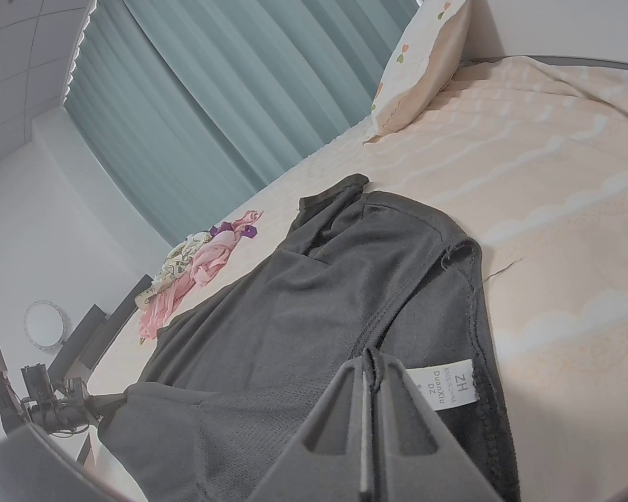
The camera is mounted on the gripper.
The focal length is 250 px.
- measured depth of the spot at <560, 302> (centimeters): 7
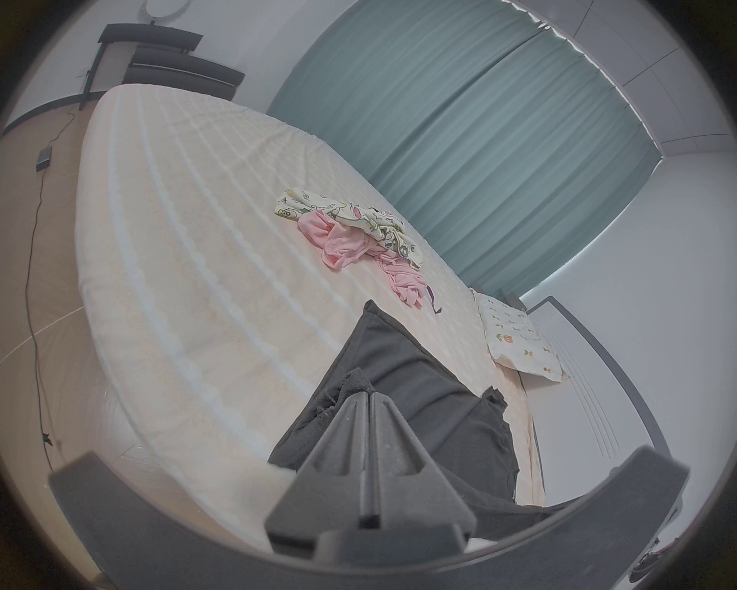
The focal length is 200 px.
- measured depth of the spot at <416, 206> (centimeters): 152
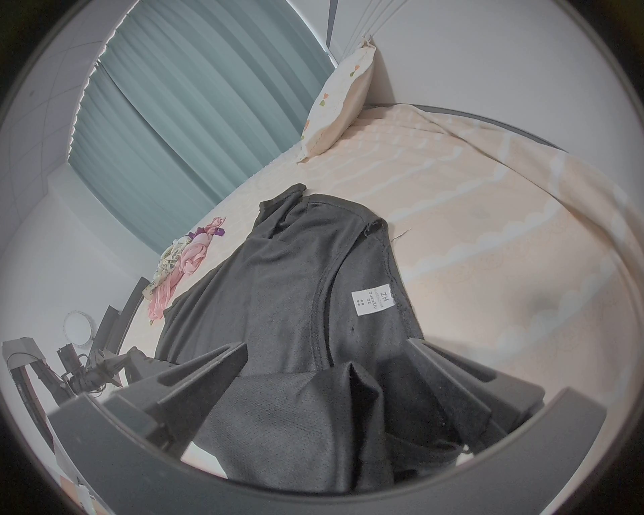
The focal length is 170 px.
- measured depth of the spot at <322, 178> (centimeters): 35
